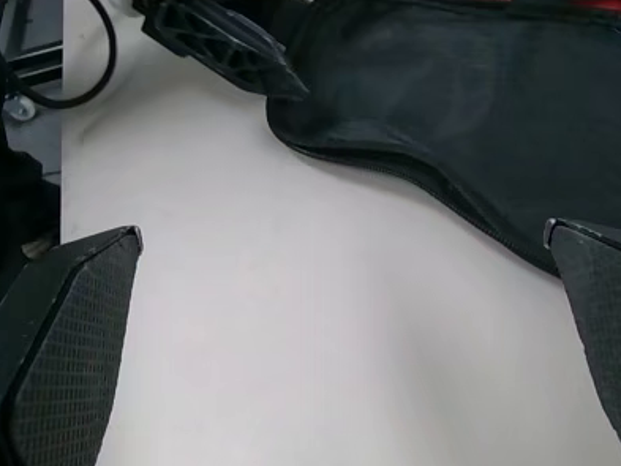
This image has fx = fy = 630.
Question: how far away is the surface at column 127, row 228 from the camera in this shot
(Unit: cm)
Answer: 9.9 cm

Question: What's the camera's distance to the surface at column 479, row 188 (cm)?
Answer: 26.3 cm

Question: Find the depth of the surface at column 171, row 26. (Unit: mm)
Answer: 298 mm

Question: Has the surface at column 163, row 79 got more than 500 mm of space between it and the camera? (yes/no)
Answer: no

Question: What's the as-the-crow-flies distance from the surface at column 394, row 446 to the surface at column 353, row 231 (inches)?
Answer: 3.5 in

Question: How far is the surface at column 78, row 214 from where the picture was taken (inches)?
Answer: 11.5 in

